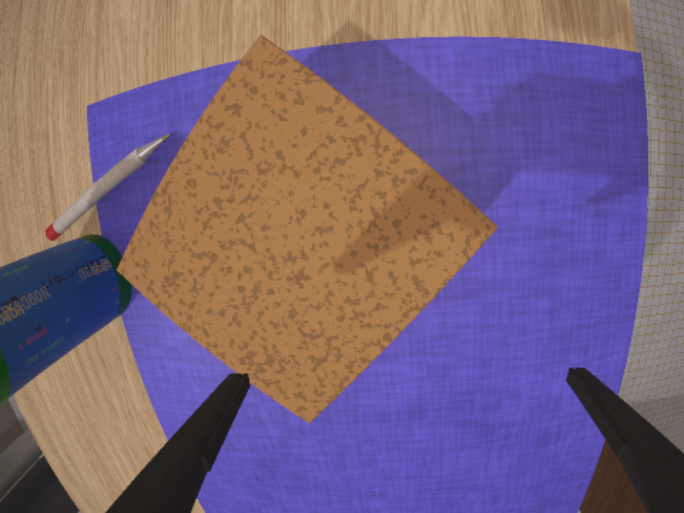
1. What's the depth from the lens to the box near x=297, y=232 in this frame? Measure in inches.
6.1 in from the camera.
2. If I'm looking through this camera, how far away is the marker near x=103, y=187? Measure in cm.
21.8 cm from the camera.
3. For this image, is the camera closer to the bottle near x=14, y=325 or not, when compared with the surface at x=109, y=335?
yes
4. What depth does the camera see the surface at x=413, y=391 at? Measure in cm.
It's about 24.1 cm away.
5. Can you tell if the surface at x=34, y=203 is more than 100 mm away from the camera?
yes
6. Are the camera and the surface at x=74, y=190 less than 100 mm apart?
no
